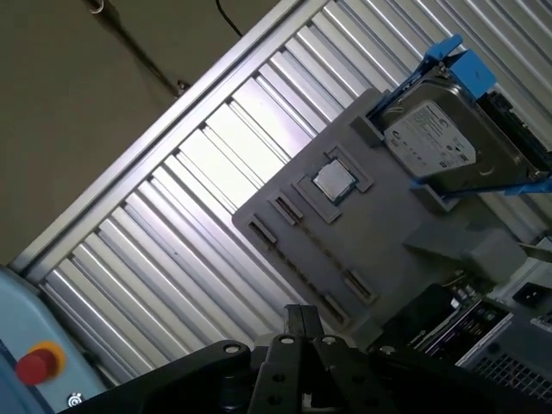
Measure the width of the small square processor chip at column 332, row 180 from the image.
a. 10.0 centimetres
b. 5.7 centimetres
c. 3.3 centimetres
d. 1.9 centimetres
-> c
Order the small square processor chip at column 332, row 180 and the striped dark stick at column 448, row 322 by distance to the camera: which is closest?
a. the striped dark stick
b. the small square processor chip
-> a
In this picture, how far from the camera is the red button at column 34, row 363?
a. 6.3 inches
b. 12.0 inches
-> b
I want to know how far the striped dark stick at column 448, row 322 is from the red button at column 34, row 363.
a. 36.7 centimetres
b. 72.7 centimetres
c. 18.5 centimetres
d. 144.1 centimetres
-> a
